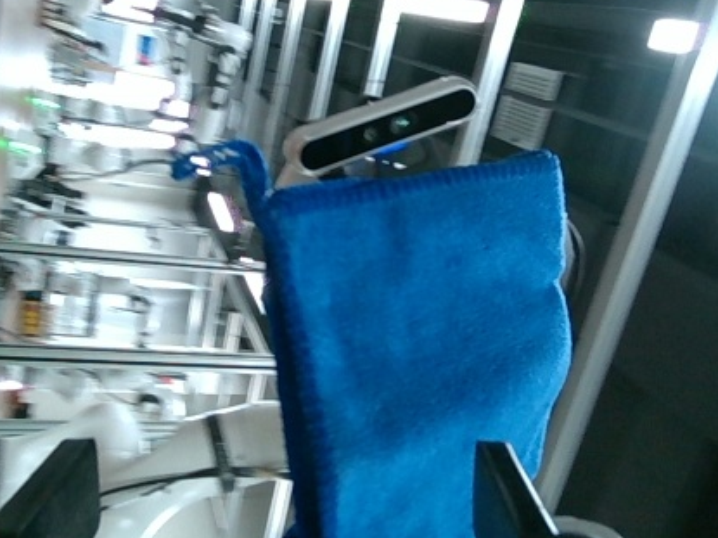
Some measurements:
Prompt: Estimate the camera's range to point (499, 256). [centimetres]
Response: 21.3 centimeters

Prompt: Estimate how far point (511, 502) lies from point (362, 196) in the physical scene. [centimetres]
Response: 8.7 centimeters

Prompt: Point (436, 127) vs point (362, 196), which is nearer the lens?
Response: Point (362, 196)

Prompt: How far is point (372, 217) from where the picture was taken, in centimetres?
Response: 18.2 centimeters

